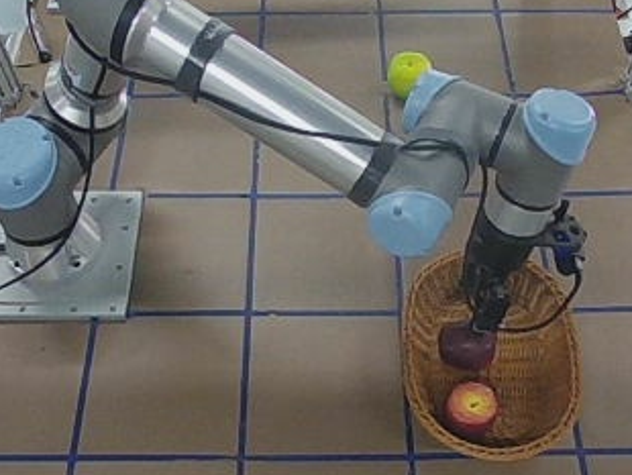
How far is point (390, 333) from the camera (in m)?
1.152
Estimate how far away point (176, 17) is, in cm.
70.2
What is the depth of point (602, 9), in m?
1.535
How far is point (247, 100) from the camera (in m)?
0.719
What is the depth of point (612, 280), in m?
1.203
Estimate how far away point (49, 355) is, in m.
1.145
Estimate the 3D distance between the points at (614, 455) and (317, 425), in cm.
42.1
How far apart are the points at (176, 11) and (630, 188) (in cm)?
89.6
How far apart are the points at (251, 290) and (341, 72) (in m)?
0.527
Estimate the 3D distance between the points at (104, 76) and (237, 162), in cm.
37.4
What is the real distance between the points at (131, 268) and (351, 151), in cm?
59.1
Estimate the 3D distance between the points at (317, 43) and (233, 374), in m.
0.745
